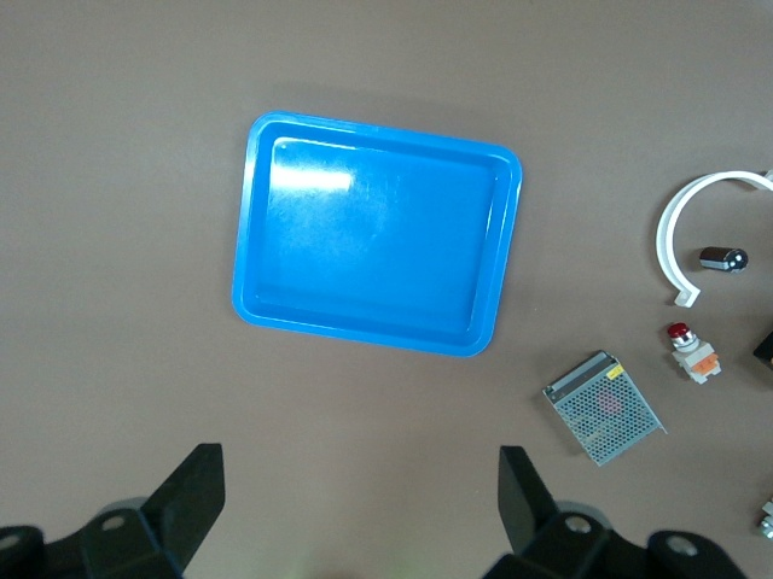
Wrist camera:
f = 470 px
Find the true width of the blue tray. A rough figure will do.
Approx. 33 centimetres.
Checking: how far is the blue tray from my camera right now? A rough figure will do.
Approx. 60 centimetres.
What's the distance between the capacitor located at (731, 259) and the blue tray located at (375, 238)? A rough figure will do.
Approx. 43 centimetres.
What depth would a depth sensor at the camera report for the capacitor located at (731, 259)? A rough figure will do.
Approx. 56 centimetres.
